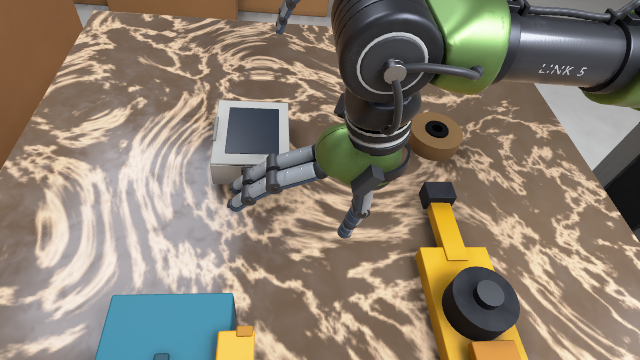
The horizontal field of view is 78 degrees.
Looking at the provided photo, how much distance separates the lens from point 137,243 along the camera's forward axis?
592mm

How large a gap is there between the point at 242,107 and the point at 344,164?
0.420 meters

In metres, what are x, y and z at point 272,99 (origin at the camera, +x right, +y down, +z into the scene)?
(-0.101, -0.172, 0.839)

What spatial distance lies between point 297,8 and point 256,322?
235.3 cm

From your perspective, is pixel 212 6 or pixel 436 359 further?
pixel 212 6

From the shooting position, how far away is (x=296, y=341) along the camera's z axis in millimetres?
528

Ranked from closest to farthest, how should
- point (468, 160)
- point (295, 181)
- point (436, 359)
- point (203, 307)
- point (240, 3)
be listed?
point (295, 181) < point (203, 307) < point (436, 359) < point (468, 160) < point (240, 3)

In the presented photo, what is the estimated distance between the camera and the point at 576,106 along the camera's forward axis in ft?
7.383

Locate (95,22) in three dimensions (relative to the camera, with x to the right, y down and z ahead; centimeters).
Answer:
(-54.1, -37.9, 94.7)

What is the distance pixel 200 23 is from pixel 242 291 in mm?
729

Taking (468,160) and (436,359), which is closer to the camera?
(436,359)

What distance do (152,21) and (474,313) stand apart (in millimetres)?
959

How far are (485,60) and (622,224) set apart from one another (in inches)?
25.81

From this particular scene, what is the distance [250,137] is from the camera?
2.232 feet

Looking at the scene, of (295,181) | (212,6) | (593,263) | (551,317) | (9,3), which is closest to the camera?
(295,181)

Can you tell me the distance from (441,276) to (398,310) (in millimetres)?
82

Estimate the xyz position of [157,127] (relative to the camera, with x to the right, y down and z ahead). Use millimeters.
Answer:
(-310, -100, 749)

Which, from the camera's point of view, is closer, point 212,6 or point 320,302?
point 320,302

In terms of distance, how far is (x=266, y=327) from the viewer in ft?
1.755

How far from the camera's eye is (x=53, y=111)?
746 millimetres

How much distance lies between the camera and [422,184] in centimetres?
73.2

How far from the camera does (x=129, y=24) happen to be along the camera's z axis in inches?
37.68

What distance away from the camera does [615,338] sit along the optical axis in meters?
0.581
